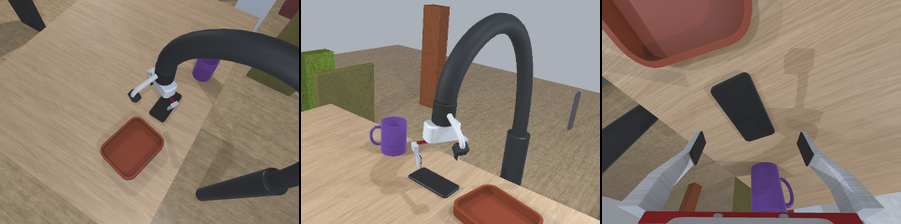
<question>For my depth test, please say which of the mug near 768,189 and the phone near 743,107 is the farther object.</question>
<answer>Of the mug near 768,189 and the phone near 743,107, the one sitting further away is the mug.</answer>
<question>Check whether the distance from the camera to the spot at 673,69 exceeds 0.1 metres. (Y/N)</question>
<answer>Y</answer>
<question>How far does the camera sit from the spot at 784,8?</question>
<answer>The camera sees the spot at 784,8 at a depth of 0.129 metres.</answer>
<question>Which is at a greater distance from the camera, the spot at 687,74 or the spot at 897,140?</question>
<answer>Depth comparison of the spot at 687,74 and the spot at 897,140: the farther is the spot at 897,140.</answer>
<question>Which is at less depth: the spot at 885,136 or the spot at 614,116?</question>
<answer>Of the spot at 885,136 and the spot at 614,116, nearest the camera position is the spot at 885,136.</answer>
<question>How far apart are the mug near 768,189 and the spot at 784,8 in real space, point to point?</question>
<answer>The segment joining the mug near 768,189 and the spot at 784,8 has a length of 0.337 metres.</answer>
<question>Estimate the camera's range to the spot at 779,88.</question>
<answer>Relative to the camera, the spot at 779,88 sits at a depth of 0.188 metres.</answer>
